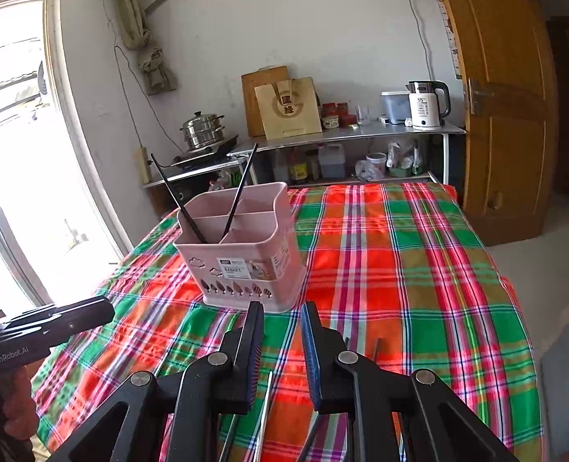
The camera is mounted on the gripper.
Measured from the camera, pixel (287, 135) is 1.32 m away.
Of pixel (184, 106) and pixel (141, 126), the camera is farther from pixel (184, 106).
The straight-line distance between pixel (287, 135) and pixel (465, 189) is 1.01 m.
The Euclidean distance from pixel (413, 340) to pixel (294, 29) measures 1.68 m.
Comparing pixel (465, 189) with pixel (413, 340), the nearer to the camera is pixel (413, 340).
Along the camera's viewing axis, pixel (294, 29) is 1.20 m out.
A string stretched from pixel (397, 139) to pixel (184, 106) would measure 1.44 m.
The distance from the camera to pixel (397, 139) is 1.25 m.
